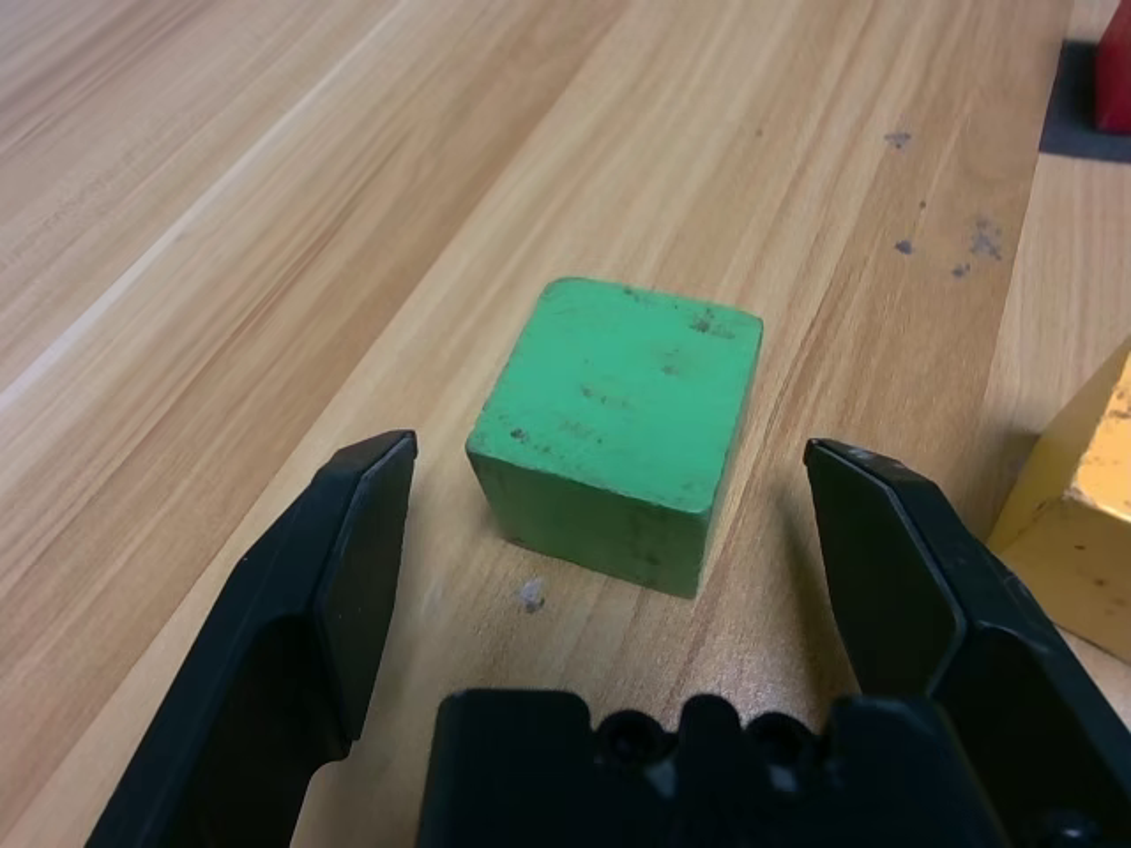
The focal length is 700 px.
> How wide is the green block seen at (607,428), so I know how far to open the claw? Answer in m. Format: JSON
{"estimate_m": 0.038}
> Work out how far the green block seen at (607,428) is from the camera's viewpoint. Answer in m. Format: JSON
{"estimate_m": 0.107}
